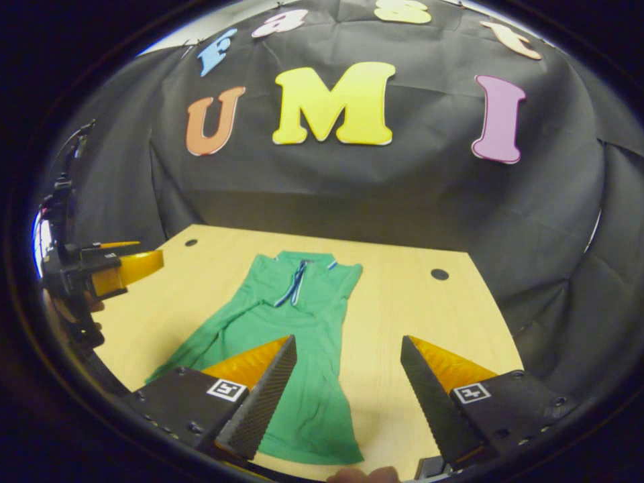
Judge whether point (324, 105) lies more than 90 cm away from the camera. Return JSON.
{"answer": false}
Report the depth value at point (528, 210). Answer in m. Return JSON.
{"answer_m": 0.415}
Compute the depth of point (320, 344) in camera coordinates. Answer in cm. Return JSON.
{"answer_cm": 34.2}
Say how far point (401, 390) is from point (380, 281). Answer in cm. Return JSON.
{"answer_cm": 30.9}
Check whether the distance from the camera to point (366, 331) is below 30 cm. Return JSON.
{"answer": false}
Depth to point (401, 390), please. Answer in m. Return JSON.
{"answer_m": 0.243}
